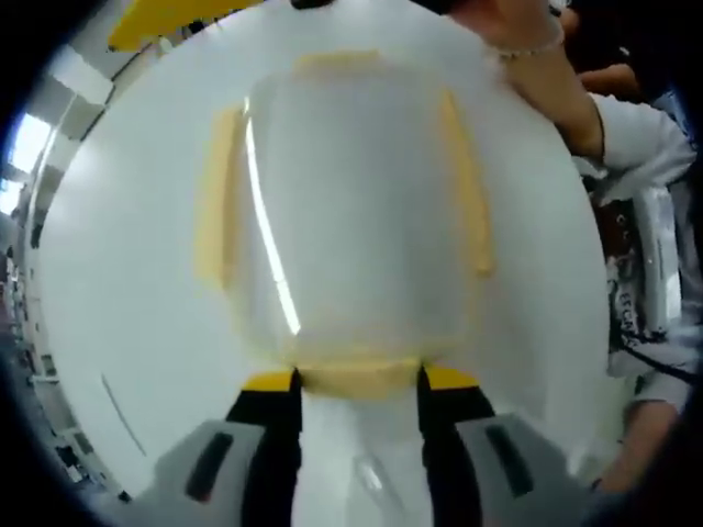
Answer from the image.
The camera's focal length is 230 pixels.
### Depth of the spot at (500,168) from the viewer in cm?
12.7cm

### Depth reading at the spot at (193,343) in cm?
12.2cm

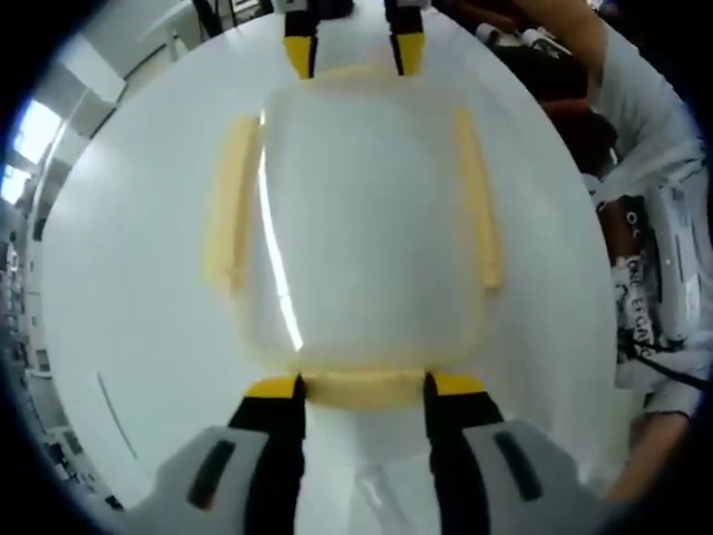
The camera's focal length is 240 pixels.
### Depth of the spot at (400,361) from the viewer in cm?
12.0cm

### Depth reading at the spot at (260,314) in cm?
12.4cm

